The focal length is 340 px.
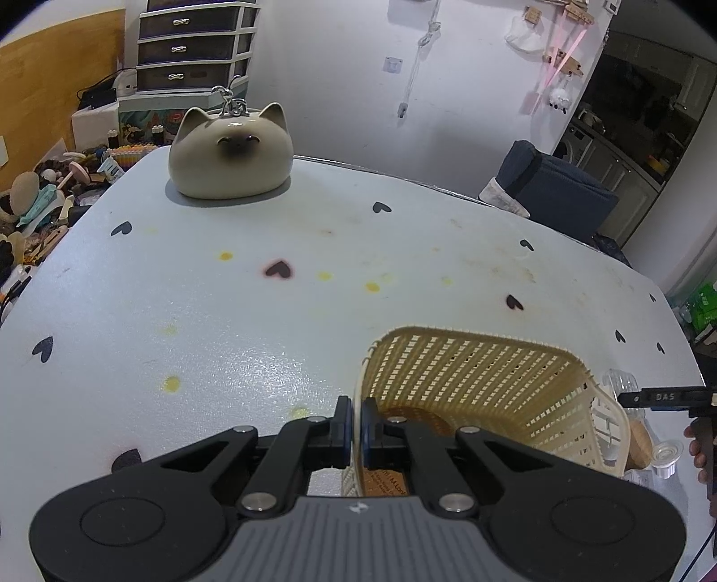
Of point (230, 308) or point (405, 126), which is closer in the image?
point (230, 308)

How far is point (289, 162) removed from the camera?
1.358 ft

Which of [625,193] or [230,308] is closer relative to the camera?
[230,308]

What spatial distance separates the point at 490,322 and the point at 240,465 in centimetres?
34.2

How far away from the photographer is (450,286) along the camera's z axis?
384mm

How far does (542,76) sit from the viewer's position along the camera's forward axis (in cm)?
76.1

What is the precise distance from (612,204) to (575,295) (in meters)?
0.52

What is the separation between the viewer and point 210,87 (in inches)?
27.75

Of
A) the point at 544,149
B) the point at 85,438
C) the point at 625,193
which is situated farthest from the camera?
the point at 625,193

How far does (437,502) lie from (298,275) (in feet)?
1.00

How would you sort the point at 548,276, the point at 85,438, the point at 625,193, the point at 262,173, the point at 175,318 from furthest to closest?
the point at 625,193 > the point at 548,276 > the point at 262,173 > the point at 175,318 > the point at 85,438

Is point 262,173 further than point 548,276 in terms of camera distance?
No

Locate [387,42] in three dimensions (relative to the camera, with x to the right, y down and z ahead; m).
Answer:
(0.097, -0.901, 0.767)

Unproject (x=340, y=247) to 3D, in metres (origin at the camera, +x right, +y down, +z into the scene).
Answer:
(-0.019, -0.093, 0.383)

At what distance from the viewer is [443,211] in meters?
0.49

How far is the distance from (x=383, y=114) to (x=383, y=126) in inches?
1.82

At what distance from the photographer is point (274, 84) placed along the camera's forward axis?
894mm

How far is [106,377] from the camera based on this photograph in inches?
8.76

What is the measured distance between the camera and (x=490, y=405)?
25.6cm

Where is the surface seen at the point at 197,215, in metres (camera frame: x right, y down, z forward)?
(-0.198, -0.140, 0.367)

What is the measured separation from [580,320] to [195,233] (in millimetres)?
531

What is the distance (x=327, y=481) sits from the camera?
0.22 m

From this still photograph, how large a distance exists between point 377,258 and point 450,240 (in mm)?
130
